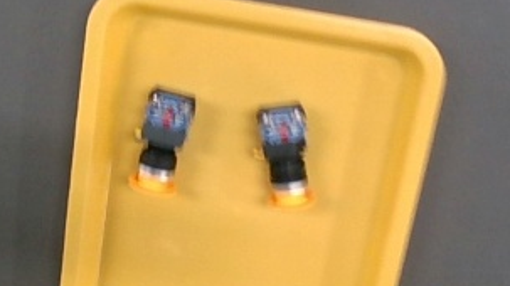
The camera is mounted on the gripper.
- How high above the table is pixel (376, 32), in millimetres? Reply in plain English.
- Relative to the table, the height of pixel (376, 32) is 28 mm.
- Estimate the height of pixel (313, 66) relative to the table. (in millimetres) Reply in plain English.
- Relative to the table, the height of pixel (313, 66) is 0 mm.
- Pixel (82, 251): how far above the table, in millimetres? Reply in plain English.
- Measured up from the table, pixel (82, 251) is at 23 mm.
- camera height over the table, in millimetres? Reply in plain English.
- The camera is 514 mm above the table.
